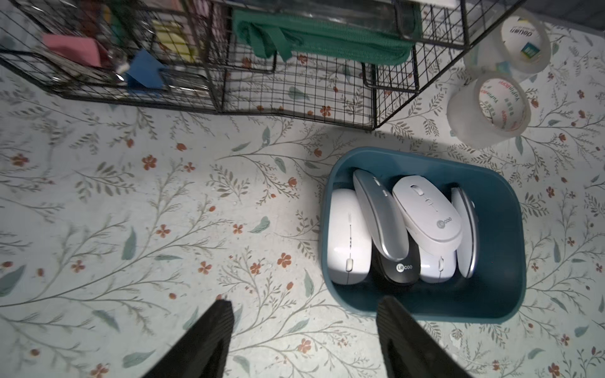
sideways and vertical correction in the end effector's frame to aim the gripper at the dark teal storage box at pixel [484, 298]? It's 226 mm right and 143 mm down in the gripper's frame.
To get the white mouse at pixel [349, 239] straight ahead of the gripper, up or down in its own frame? In the gripper's frame, the vertical direction toward the white mouse at pixel [349, 239] is down.
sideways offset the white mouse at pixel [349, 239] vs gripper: Maybe 56 mm right.
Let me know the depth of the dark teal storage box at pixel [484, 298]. Maybe 262 mm.
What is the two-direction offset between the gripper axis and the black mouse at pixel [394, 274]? Aligning the claw with the black mouse at pixel [394, 274] in the tool frame takes 109 mm right and 111 mm down.
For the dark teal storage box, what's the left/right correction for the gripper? 226 mm right, approximately.
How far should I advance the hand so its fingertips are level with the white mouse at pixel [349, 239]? Estimated 133 mm.
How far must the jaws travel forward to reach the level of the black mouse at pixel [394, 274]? Approx. 119 mm.
